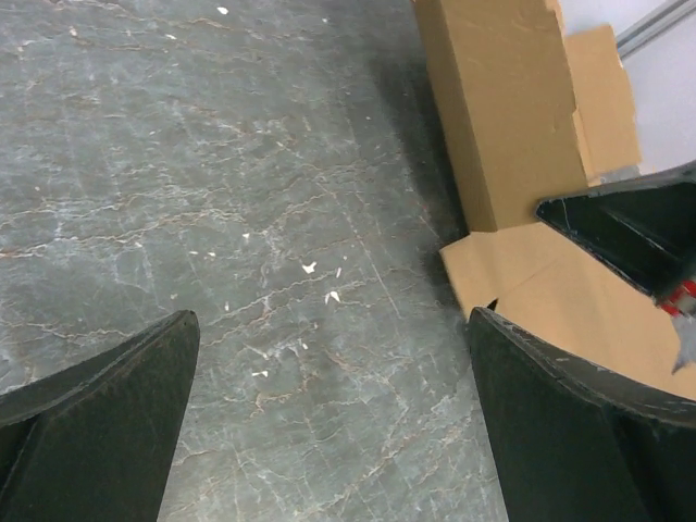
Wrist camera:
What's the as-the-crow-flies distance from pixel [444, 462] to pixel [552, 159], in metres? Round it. I get 0.21 m.
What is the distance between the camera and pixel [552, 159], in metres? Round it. Roughly 0.30 m from the viewpoint.
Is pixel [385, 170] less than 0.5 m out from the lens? Yes.
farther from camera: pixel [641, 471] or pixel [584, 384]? Pixel [584, 384], it's more distant.
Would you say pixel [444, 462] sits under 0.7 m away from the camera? Yes.
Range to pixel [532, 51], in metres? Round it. I'd estimate 0.29 m.
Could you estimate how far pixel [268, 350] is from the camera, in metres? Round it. Pixel [268, 350] sits about 0.27 m away.
